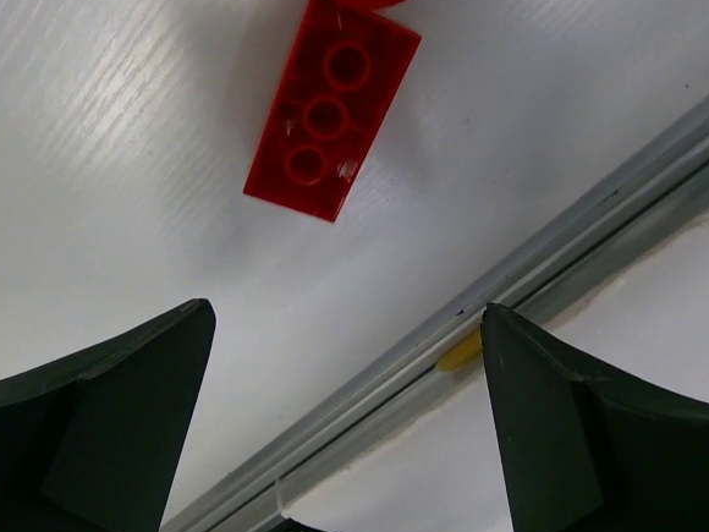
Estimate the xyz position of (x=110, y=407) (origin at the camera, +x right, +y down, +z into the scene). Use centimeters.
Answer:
(-4.8, 2.8, 9.5)

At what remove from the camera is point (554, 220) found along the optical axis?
19.8 cm

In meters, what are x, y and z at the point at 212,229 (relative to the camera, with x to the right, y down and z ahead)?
(-0.054, -0.014, 0.184)

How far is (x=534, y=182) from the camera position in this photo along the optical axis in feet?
0.612

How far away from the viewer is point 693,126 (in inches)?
7.04

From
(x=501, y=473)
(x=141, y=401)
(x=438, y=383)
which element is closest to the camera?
(x=141, y=401)

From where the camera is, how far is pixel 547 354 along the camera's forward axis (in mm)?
99

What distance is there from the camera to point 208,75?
15.1cm

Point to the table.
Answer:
(115, 146)

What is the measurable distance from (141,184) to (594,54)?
16.3cm

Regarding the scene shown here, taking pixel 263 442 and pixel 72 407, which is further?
pixel 263 442

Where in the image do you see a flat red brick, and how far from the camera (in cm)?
(331, 109), 14.1 cm

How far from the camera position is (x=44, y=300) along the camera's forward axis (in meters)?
0.194

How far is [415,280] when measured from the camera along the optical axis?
20.9cm

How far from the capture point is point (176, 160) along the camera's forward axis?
0.546 ft

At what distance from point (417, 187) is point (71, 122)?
0.120 m

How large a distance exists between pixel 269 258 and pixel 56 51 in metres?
0.097

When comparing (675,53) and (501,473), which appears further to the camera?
(501,473)

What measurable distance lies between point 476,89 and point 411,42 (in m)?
0.040
